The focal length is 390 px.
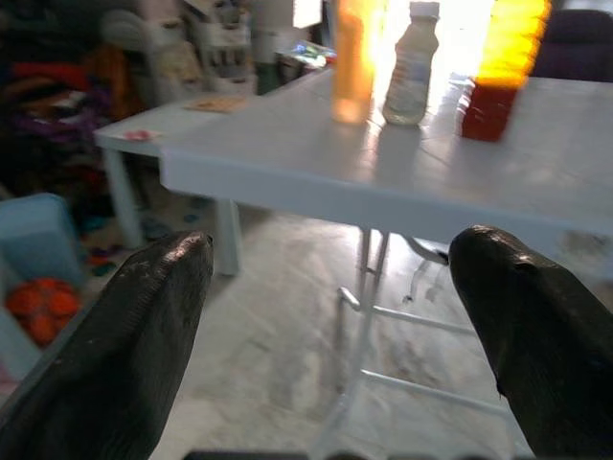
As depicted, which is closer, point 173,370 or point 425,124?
point 173,370

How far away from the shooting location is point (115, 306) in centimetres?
6.3

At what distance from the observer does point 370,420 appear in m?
0.940

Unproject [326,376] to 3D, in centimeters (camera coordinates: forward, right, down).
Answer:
(104.3, 4.5, 38.8)

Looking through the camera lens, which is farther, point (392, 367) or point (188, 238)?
point (392, 367)

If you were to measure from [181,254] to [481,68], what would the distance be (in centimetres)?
44.6

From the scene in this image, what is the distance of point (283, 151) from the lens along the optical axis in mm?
387

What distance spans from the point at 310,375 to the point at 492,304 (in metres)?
1.030

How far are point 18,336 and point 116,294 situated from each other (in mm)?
1131

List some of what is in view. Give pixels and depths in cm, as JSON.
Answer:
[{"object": "white counter", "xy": [536, 182], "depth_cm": 34.2}]

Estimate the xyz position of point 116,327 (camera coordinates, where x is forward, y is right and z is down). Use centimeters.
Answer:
(5.9, -2.9, 1.5)

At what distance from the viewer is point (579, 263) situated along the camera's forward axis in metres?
0.299

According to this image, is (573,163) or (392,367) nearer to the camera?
(573,163)

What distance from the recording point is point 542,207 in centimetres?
30.0

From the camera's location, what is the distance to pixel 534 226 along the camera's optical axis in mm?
298

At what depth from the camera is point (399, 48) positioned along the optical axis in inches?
17.68

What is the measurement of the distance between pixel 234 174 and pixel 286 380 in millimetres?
789

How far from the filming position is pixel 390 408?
96.7 centimetres
